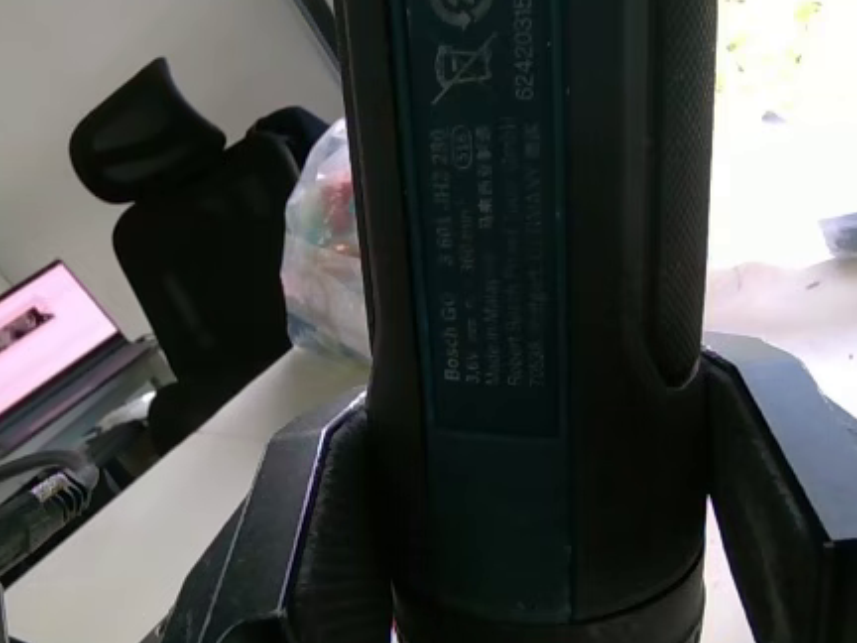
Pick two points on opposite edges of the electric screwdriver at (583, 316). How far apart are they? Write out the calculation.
Actual size ≈ 3.1 cm
Edges: (369, 316), (701, 316)
Size in the image = 701 - 369 = 332 px
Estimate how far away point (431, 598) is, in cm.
8.2
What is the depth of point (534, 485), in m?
0.073
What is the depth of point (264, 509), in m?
0.071
